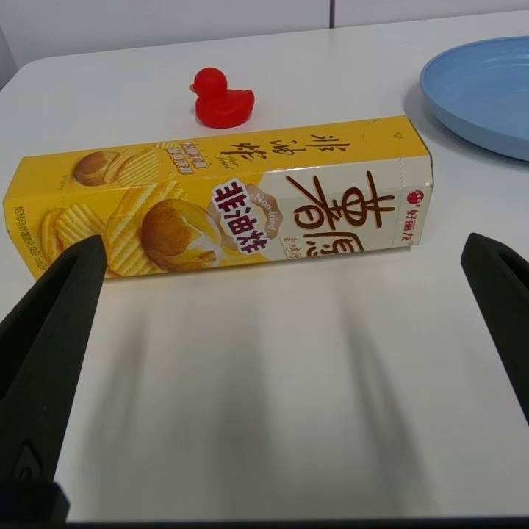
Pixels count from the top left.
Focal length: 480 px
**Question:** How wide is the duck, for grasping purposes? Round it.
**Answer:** 3 centimetres

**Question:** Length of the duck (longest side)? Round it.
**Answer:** 5 centimetres

